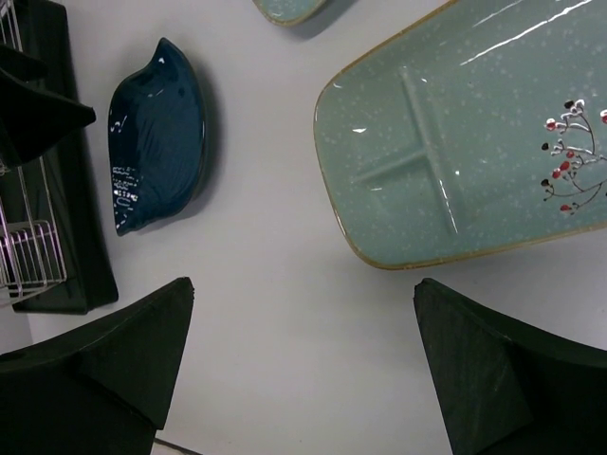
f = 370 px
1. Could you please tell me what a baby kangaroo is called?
A baby kangaroo is called a joey.
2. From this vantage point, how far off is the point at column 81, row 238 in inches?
About 18.9in from the camera.
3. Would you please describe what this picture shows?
A white surface seen from above holds a dark blue leaf-shaped dish, a large pale green divided plate with a berry-branch design, part of another small dish, and a wire rack on a black base, with dark gripper fingers at the bottom.
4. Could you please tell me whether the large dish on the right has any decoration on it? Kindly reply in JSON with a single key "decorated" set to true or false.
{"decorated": true}
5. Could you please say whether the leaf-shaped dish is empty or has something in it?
The leaf-shaped dish is empty.
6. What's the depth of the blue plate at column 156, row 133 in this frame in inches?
The depth is 15.1in.
